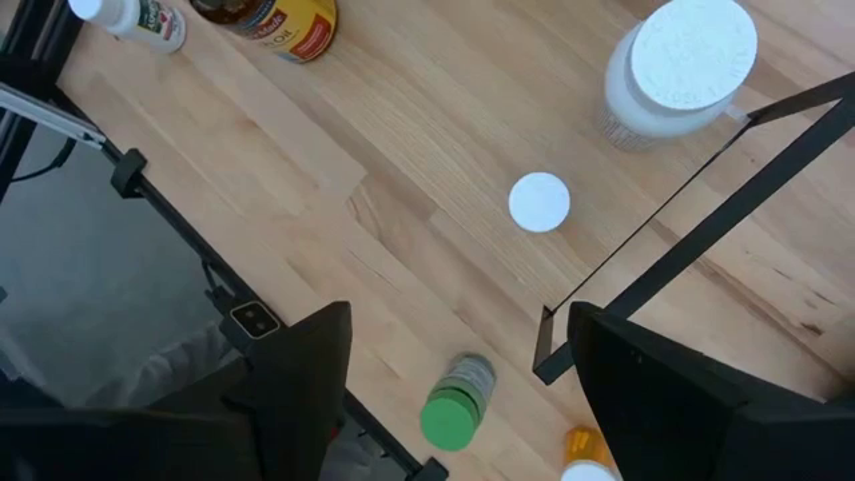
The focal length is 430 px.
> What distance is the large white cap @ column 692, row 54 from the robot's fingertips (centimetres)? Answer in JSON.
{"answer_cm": 17.6}
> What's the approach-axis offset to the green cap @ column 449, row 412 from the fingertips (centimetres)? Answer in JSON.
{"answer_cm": 17.4}
